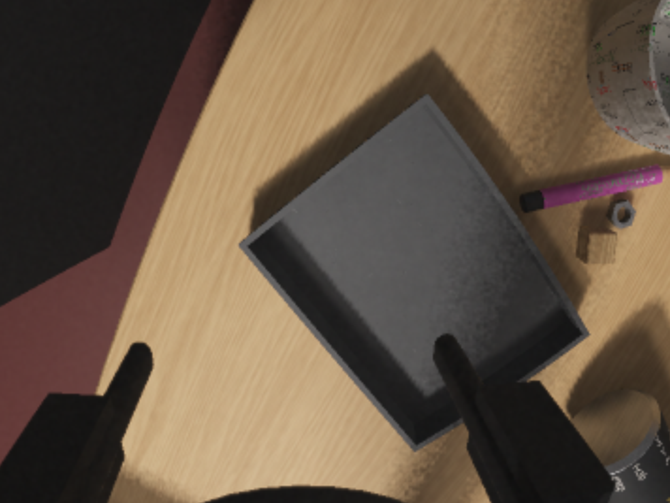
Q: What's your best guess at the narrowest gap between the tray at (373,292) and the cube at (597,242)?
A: Around 0.021 m.
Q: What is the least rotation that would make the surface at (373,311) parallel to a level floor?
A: Around 0 degrees.
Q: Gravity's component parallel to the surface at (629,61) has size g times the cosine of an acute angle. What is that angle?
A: Around 2 degrees.
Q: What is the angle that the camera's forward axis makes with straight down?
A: Around 15 degrees.
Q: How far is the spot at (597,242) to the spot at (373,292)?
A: Around 0.141 m.
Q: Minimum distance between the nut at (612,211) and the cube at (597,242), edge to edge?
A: Around 0.005 m.
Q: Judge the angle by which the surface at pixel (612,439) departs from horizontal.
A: Around 90 degrees.
